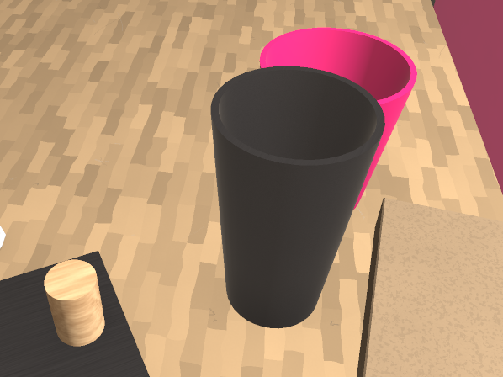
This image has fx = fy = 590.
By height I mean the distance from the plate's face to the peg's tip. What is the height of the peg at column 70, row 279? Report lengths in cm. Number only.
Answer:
3.1
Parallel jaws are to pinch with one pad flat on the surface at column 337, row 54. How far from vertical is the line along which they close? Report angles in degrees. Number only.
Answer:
82
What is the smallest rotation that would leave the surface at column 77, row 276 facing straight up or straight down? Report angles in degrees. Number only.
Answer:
0
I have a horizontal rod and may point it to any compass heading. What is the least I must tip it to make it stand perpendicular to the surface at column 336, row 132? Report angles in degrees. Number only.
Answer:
5
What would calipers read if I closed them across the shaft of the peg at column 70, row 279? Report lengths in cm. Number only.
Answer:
2.0
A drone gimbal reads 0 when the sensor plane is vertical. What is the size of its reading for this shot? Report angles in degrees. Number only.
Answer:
42
